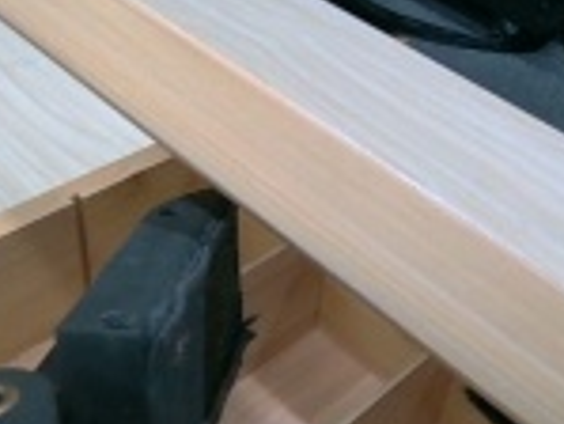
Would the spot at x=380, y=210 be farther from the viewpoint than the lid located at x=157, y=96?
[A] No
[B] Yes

A

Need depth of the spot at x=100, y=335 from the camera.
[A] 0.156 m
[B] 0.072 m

B

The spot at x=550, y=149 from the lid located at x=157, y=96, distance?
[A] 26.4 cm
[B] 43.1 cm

B

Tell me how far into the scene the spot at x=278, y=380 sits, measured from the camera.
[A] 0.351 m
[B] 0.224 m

A

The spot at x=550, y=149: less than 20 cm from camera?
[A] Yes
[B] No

B

